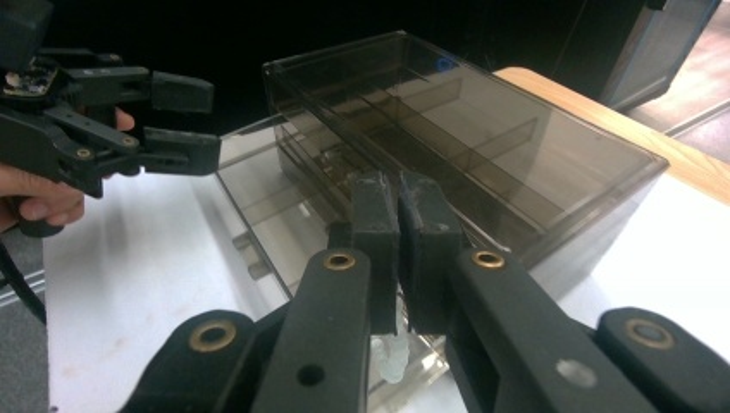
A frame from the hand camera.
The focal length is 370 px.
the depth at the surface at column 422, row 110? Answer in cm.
28.8 centimetres

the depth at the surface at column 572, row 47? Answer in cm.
123.6 centimetres

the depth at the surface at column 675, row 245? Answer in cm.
29.1 centimetres

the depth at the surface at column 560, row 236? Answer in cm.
15.9 centimetres

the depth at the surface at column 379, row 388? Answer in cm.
21.3 centimetres

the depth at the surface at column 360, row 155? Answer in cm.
20.6 centimetres

